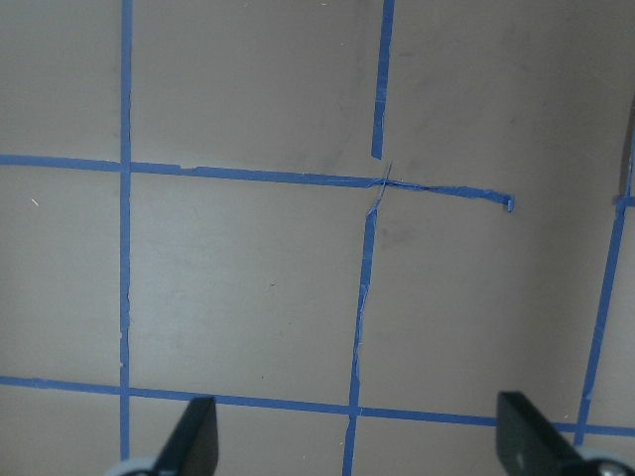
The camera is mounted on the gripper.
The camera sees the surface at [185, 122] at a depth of 444 mm.
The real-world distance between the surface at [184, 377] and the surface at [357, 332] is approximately 191 mm.
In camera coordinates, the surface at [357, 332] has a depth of 473 mm.
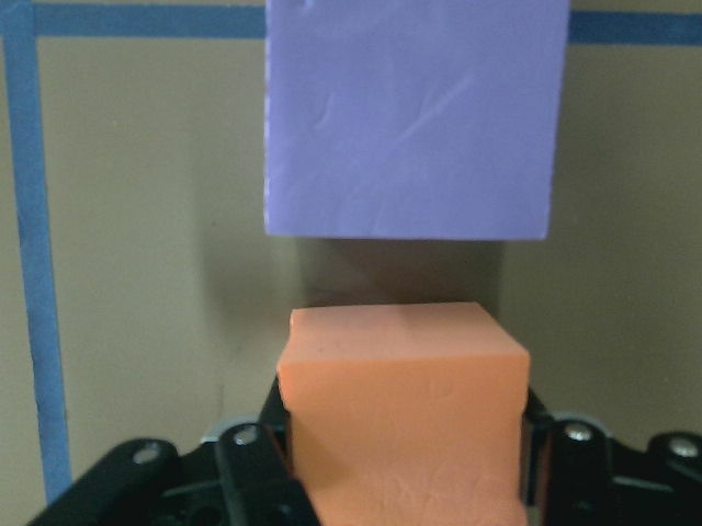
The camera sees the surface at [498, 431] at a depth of 115 mm.
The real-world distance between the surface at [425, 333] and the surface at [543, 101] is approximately 65 mm.
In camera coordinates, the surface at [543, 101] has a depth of 107 mm.
